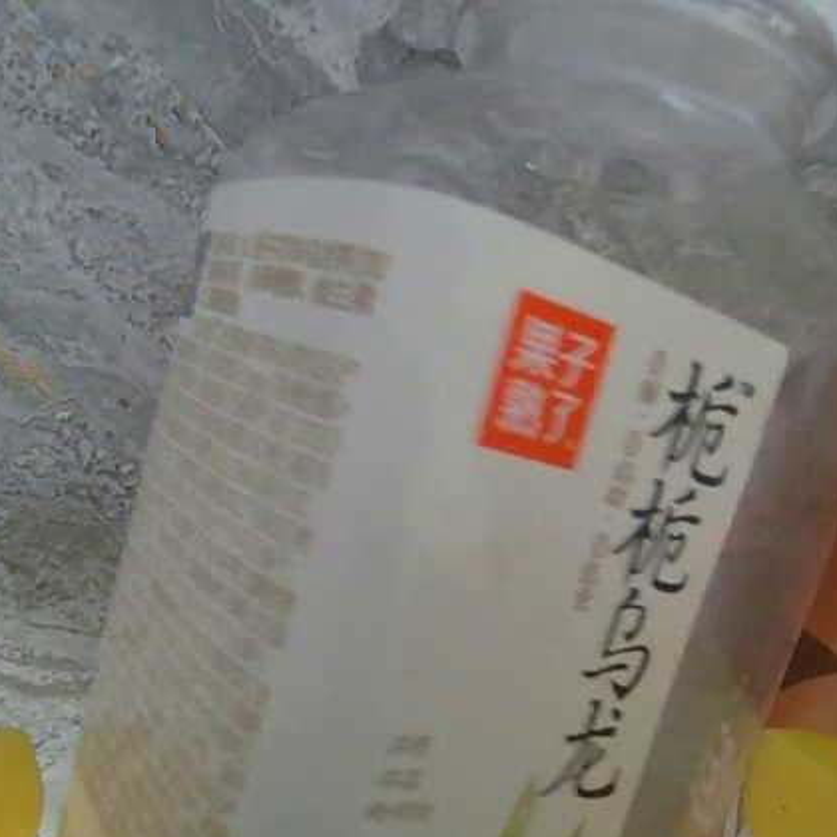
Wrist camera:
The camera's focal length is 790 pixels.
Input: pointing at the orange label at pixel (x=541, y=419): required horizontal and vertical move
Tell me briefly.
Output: Slide 1.2cm to the right and 4.9cm up.
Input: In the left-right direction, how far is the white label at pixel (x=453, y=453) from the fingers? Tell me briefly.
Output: I'd say 0.5cm to the right.
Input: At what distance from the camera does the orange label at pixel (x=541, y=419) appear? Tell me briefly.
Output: The orange label at pixel (x=541, y=419) sits about 6.3cm away.
